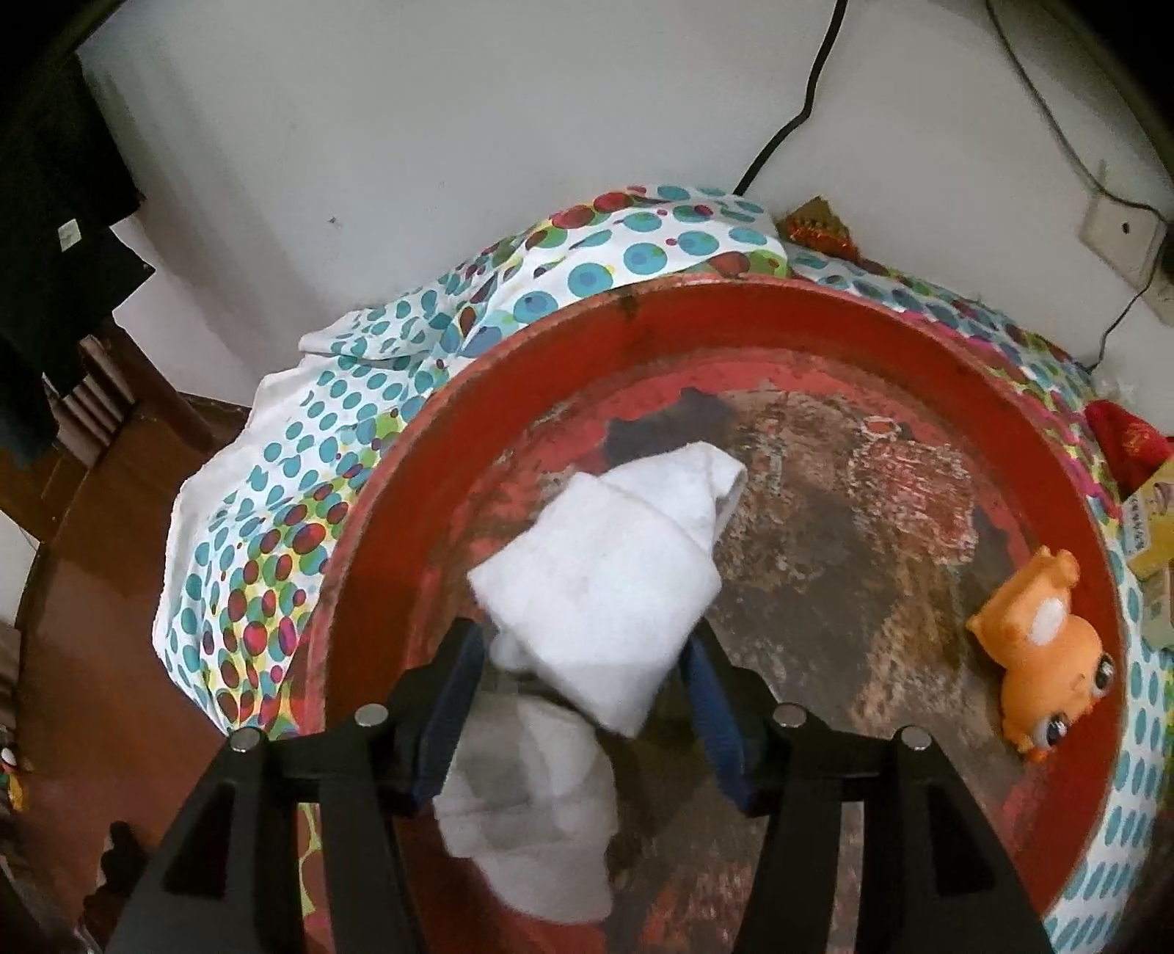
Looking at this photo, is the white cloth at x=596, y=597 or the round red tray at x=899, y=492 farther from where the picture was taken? the round red tray
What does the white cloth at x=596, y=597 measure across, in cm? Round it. approx. 5 centimeters
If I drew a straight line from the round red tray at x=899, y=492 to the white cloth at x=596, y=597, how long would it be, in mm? approx. 148 millimeters
